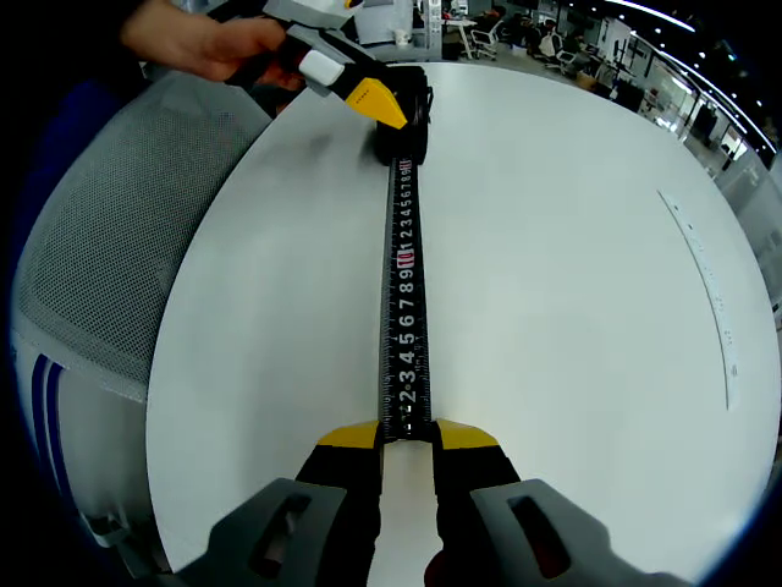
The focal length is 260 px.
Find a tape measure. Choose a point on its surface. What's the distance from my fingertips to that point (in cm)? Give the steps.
Where the fingertips would meet: at (408, 418), depth ~ 12.5 cm
Tape measure: at (406, 402), depth ~ 11.7 cm
Forward = object depth - fingertip depth = 11.7 - 12.5 = -0.8 cm
Right of the fingertips ~ -0.2 cm
Down from the fingertips ~ -1.3 cm
Distance = sqrt(forward**2 + right**2 + down**2) = sqrt((-0.8)**2 + (-0.2)**2 + (-1.3)**2) = 1.5 cm
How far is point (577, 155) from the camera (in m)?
0.224
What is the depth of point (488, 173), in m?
0.207
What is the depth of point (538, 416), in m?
0.124
